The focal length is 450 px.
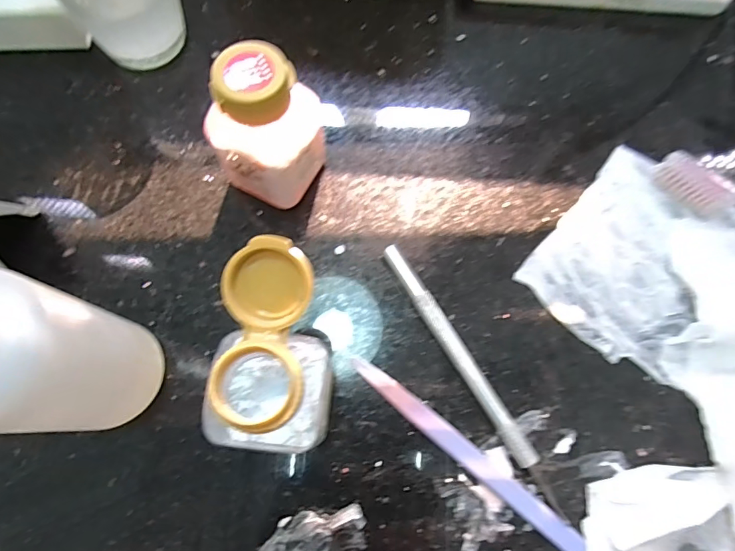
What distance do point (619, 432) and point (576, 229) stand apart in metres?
0.100

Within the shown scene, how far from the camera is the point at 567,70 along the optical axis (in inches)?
10.49

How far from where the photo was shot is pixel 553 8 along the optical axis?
0.917ft

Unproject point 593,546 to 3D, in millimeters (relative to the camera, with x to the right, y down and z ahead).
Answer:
(92, 110, 183)

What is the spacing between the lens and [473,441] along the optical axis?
0.200 metres

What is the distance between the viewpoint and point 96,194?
9.13 inches

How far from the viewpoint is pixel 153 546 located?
186 mm

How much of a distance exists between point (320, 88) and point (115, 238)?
13.6 centimetres

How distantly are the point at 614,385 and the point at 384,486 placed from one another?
0.116m

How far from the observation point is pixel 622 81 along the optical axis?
0.864 ft

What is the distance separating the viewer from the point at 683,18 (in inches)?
11.11

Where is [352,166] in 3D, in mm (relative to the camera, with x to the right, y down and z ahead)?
(-8, -59, 243)

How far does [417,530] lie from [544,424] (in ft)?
0.240

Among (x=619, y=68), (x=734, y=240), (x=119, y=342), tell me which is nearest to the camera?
(x=119, y=342)

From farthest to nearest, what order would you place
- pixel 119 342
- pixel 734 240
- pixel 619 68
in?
pixel 619 68
pixel 734 240
pixel 119 342

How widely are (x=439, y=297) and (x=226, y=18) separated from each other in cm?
21.4

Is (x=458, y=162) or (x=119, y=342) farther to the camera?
(x=458, y=162)

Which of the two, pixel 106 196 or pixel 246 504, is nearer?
pixel 246 504

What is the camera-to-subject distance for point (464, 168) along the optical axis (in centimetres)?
24.5

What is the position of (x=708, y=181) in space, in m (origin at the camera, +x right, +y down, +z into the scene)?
(0.171, -0.047, 0.225)

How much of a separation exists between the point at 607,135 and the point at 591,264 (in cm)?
8.0

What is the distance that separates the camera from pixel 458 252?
0.230m

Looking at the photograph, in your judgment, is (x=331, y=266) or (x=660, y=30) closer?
(x=331, y=266)
